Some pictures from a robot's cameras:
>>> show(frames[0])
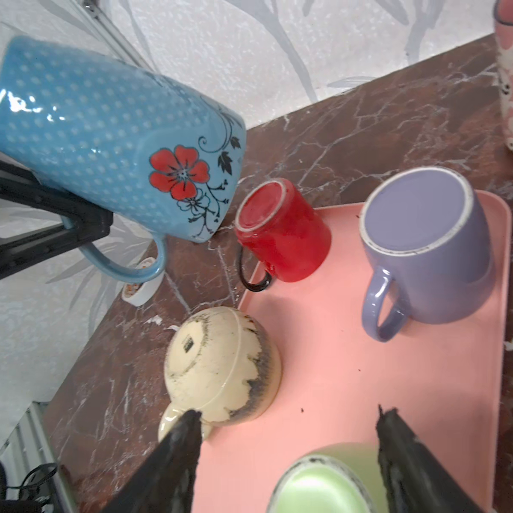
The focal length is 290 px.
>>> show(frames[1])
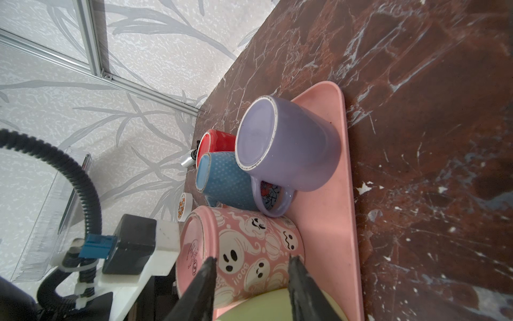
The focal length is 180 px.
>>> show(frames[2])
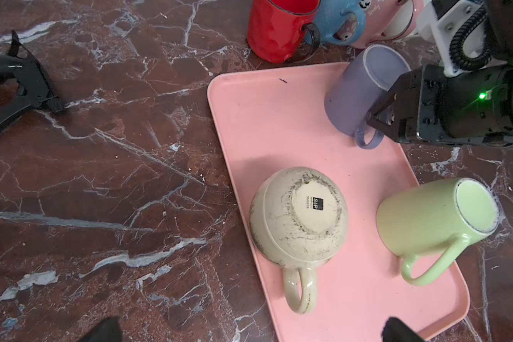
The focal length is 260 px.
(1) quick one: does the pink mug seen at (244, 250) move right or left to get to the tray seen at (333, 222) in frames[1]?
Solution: right
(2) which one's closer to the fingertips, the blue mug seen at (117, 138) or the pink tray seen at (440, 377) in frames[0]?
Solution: the blue mug
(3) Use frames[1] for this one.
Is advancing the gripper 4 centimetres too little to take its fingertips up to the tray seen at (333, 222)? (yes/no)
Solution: yes
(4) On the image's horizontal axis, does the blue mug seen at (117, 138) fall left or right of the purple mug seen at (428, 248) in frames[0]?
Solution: left
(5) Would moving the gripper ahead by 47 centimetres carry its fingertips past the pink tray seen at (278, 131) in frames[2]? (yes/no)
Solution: yes
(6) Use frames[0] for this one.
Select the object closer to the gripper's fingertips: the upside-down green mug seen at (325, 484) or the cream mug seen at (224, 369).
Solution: the upside-down green mug
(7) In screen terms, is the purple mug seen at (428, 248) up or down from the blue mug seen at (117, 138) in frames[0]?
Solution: down
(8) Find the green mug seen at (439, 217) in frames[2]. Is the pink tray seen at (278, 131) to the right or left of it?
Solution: left
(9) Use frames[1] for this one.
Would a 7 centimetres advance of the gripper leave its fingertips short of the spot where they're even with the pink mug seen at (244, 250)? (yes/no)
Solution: no
